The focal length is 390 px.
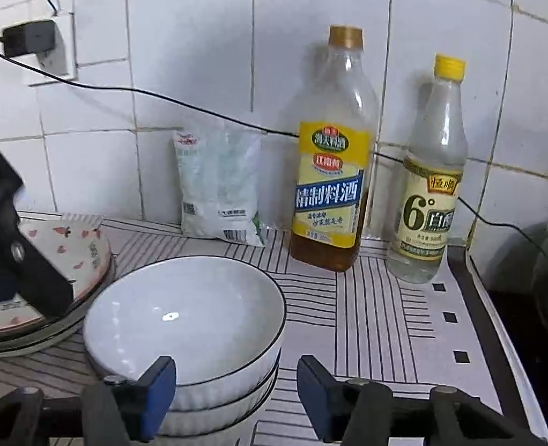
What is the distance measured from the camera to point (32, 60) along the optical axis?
44.2cm

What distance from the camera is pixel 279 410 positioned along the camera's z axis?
0.28 metres

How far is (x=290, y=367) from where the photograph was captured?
0.32 meters

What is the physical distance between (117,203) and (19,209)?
0.19 metres

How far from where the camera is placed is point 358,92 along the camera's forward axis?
14.93 inches

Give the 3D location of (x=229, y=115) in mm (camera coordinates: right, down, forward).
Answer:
(-51, -132, 471)

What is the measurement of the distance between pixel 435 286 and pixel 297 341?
0.643 ft

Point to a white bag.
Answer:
(222, 183)

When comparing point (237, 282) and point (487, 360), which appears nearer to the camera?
point (237, 282)

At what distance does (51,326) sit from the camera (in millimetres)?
290

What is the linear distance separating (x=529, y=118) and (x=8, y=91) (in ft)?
2.33

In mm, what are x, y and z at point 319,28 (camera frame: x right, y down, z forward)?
(55, -222, 414)

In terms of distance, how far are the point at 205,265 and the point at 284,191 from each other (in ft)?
0.83

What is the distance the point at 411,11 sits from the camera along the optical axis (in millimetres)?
391

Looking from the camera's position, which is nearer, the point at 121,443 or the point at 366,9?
the point at 121,443

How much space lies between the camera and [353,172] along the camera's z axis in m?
0.40

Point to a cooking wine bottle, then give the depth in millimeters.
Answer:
(332, 162), 401 millimeters

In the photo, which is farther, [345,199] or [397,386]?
[345,199]

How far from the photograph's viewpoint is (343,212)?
0.42 metres

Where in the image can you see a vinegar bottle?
(431, 183)
